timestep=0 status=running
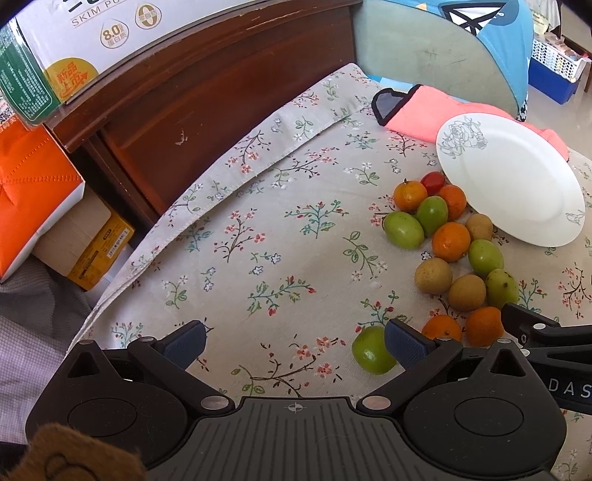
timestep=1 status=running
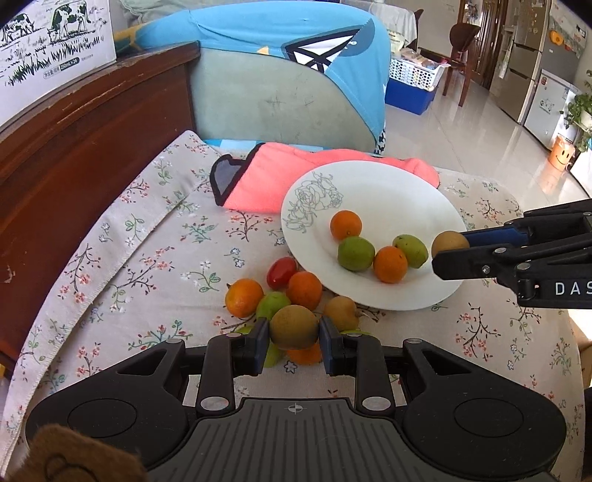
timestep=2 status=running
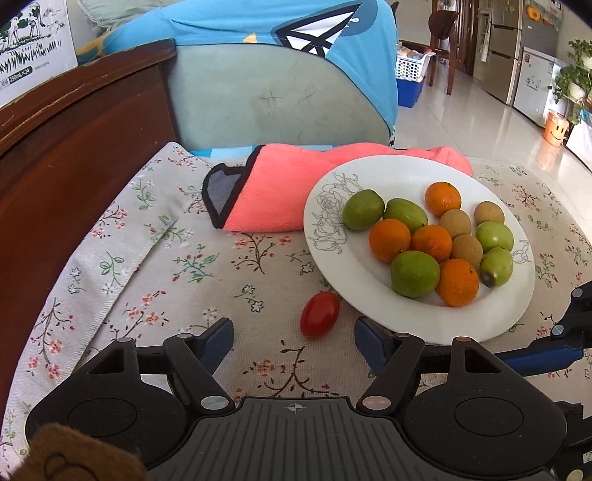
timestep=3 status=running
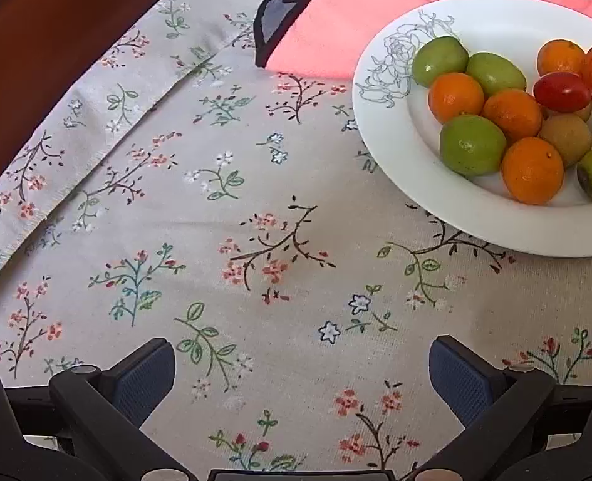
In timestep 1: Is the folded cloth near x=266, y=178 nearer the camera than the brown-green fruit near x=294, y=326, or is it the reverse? The brown-green fruit, by the look of it.
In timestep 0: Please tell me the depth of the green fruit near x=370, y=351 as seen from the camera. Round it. Its depth is about 16 centimeters.
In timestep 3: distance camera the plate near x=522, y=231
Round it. Roughly 19 centimeters from the viewpoint.
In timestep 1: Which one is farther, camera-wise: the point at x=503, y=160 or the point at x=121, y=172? The point at x=503, y=160 is more distant.
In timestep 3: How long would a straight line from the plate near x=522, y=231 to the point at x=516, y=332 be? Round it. I get 5 centimeters.
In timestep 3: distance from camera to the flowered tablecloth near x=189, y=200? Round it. Approximately 25 centimeters.
